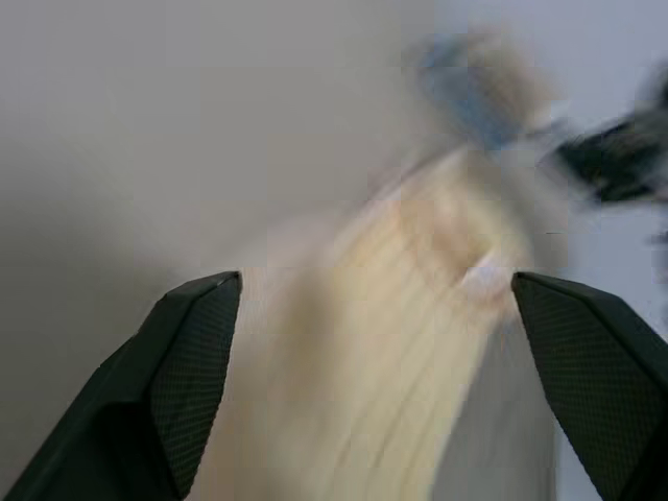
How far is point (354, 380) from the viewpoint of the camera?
0.21 metres

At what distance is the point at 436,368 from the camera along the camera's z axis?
259mm

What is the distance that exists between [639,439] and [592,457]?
0.01 m

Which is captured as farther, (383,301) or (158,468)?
(383,301)

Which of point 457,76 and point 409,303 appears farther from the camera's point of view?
point 457,76

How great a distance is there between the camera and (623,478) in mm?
64

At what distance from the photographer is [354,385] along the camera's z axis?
20.6 centimetres

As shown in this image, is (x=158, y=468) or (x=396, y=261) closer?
(x=158, y=468)

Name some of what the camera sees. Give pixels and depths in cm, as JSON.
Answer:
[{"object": "towel", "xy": [416, 344], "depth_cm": 25.4}]

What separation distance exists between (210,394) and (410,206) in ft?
0.82

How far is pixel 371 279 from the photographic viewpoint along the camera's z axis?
24.3 cm

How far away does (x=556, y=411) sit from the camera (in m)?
0.08

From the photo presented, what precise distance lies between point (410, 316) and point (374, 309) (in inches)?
1.34

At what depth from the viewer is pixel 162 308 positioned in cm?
7.5

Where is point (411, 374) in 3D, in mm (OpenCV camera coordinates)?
(45, 71, 241)

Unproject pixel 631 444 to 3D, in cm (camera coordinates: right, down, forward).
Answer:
(4.6, 3.0, 6.3)

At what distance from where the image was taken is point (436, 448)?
0.23 m

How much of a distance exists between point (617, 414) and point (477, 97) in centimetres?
49.6
